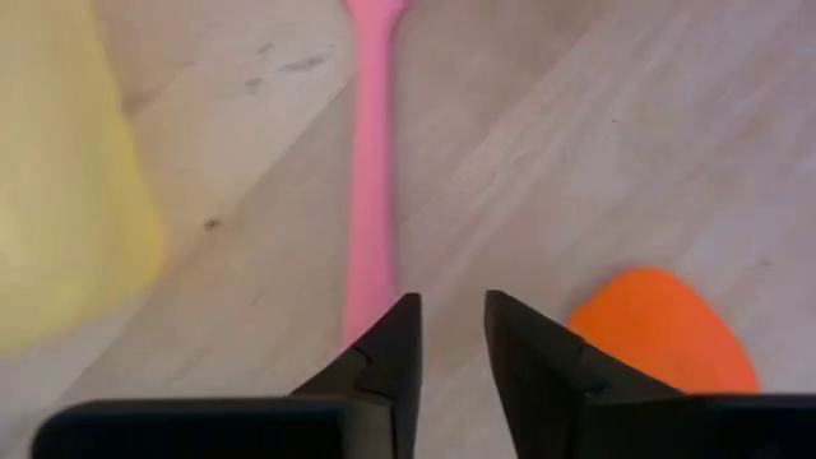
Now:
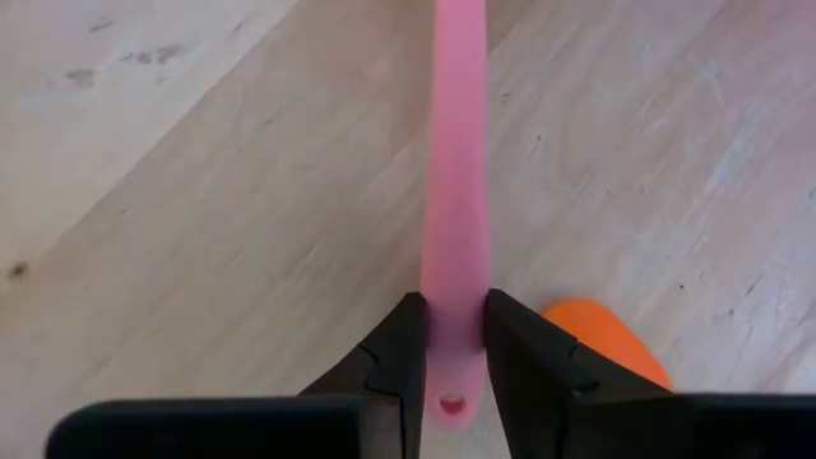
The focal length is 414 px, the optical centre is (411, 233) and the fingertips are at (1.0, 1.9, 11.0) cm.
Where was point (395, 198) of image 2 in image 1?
[481, 179]
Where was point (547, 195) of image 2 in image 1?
[622, 175]
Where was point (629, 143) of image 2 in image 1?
[714, 122]
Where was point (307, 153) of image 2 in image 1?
[414, 137]
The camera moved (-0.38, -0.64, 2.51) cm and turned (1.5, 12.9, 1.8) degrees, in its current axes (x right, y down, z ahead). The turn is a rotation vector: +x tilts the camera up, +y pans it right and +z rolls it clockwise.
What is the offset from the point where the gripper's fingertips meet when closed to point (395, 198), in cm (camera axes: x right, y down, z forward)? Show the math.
Same point in image 1: (481, 179)
Lens distortion: small
With the camera's turn undone = (481, 179) rotated by (-1.5, -12.9, -1.8) degrees = (386, 190)
Disparity in x = 386 - 395 = -9 px, too small to triangulate
Estimated depth ≈ 11.7 cm
Right of the camera = (x - centre x) × depth / focal length = (395 - 411) × 11.7 / 414 = -0.5 cm
Down from the camera = (y - centre y) × depth / focal length = (198 - 233) × 11.7 / 414 = -1.0 cm
Offset = (right, down, depth) - fingertips = (-0.5, -1.0, 11.7) - (1.0, 1.9, 11.0) = (-1.5, -2.9, 0.7) cm
Between the fingers? no
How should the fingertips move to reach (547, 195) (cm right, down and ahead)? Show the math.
Same point in image 1: (622, 175)
Lens distortion: small
With the camera's turn undone = (622, 175) rotated by (-1.5, -12.9, -1.8) degrees = (513, 186)
Disparity in x = 513 - 547 = -34 px
Pixels from centre = 513 - 411 = 102 px
Depth = (focal length × move right - pixels from centre × move ahead) / disparity = (414 × (-0.38) - 102 × 2.51) / (-34) = (-157.32 - 256.02) / (-34) = -413.34 / (-34) = 12.2 cm
Right of the camera = (x - centre x) × depth / focal length = (547 - 411) × 12.2 / 414 = 4.0 cm
Down from the camera = (y - centre y) × depth / focal length = (195 - 233) × 12.2 / 414 = -1.1 cm
Offset = (right, down, depth) - fingertips = (4.0, -1.1, 12.2) - (1.0, 1.9, 11.0) = (3.0, -3.0, 1.2) cm
Between the fingers? no
